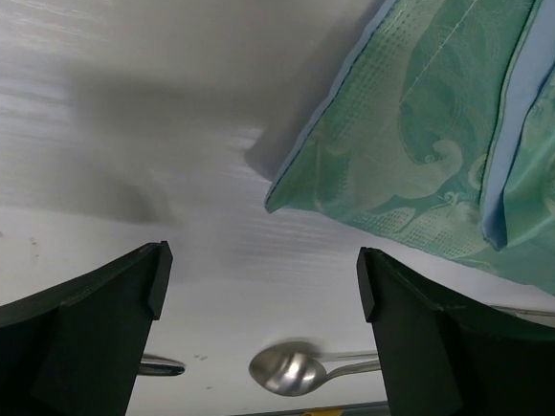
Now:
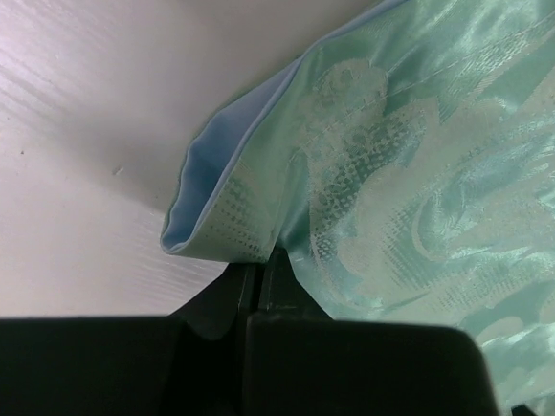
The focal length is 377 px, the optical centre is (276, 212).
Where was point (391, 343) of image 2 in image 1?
on the gripper
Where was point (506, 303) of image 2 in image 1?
out of view
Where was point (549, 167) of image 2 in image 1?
out of view
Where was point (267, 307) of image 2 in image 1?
on the gripper
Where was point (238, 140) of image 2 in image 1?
moved
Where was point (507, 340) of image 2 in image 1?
out of view
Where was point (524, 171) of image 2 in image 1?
out of view
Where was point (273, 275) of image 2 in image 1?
on the gripper
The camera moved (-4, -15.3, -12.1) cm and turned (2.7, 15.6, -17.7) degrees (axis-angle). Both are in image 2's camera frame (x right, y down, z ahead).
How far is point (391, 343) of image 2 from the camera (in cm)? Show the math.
Match in image 1: it moves with the camera, so can't triangulate
Estimated depth ≈ 3.3 cm
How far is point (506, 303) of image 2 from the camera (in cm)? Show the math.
Match in image 1: out of view, so can't triangulate
Estimated depth ≈ 24.6 cm
